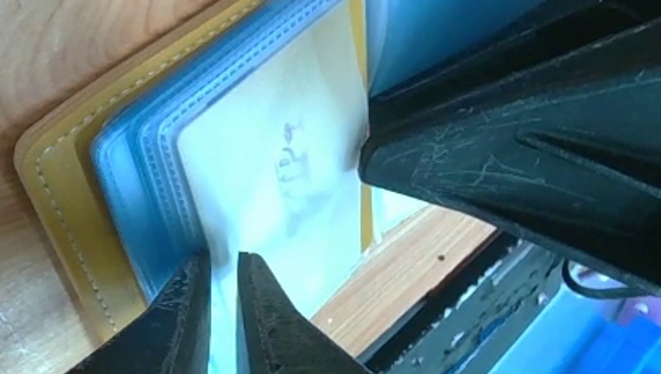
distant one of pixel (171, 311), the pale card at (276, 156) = the pale card at (276, 156)
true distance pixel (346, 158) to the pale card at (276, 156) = 0.028 meters
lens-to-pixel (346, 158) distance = 0.172 meters
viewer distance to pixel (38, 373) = 0.138 meters
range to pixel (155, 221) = 0.130 meters
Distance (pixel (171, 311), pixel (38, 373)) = 0.054 meters
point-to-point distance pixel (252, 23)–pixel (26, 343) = 0.076 meters
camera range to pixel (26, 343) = 0.131 meters
